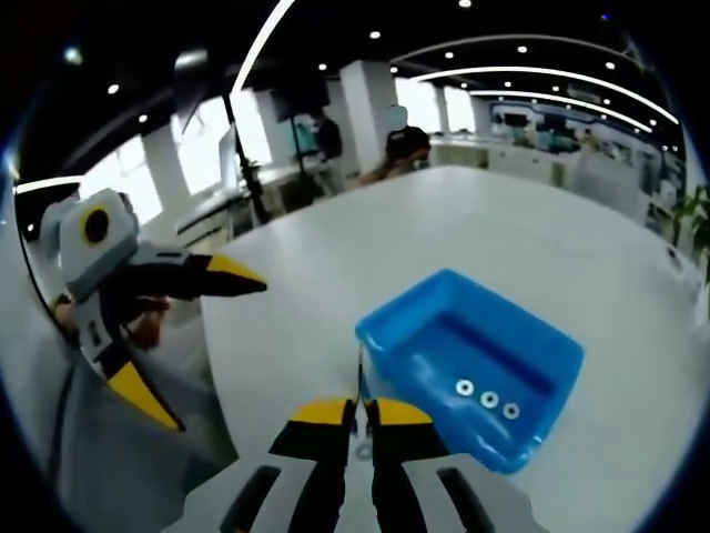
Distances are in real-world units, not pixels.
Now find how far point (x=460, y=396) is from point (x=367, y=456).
Point (x=367, y=456) and point (x=460, y=396) sit about 93 millimeters from each other.
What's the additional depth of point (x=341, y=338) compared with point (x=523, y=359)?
Taking point (x=523, y=359) as the reference, point (x=341, y=338) is farther away by 84 millimeters.
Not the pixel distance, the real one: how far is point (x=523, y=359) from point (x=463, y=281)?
The estimated distance from point (x=463, y=281) to point (x=523, y=359) is 100 millimeters.
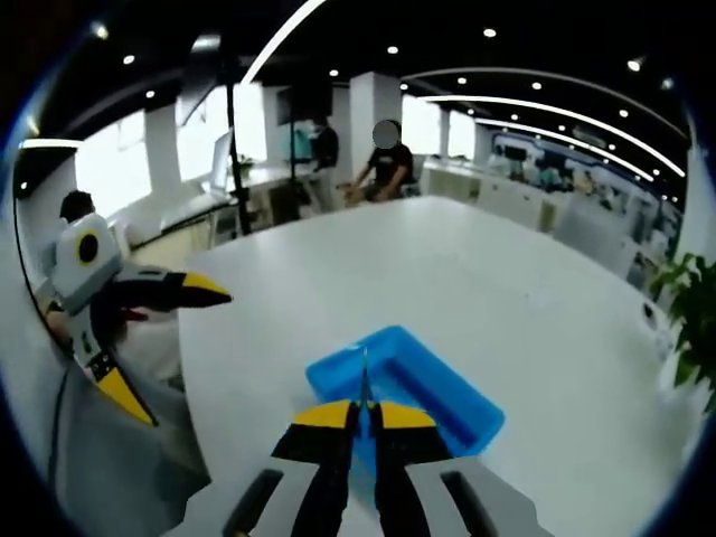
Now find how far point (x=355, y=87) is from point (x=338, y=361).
Point (x=338, y=361) and point (x=355, y=87) sit about 4290 millimeters from each other.
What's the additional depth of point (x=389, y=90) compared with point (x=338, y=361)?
Taking point (x=338, y=361) as the reference, point (x=389, y=90) is farther away by 2603 millimeters.
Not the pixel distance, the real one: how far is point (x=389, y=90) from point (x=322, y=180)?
The estimated distance from point (x=322, y=180) to point (x=389, y=90) is 2461 millimeters.
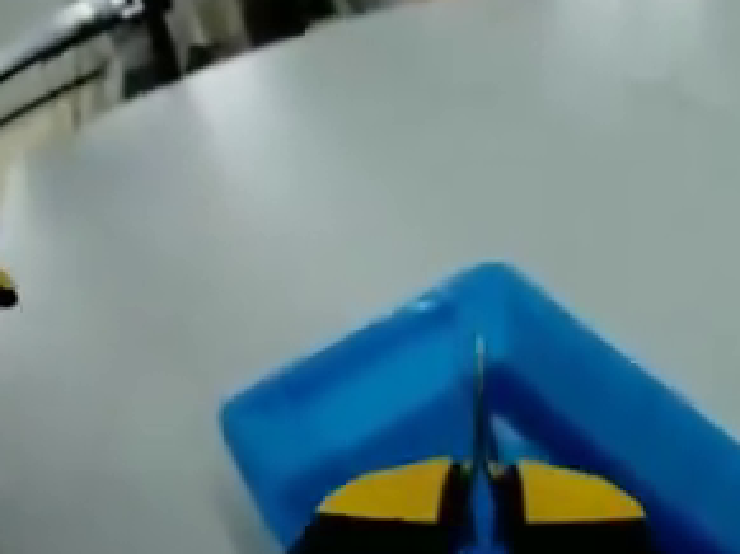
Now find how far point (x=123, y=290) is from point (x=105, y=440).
Point (x=105, y=440) and point (x=123, y=290) sit about 117 millimeters from each other.
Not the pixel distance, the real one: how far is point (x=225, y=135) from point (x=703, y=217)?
The estimated distance from point (x=703, y=217) to point (x=225, y=135) is 405 millimeters.
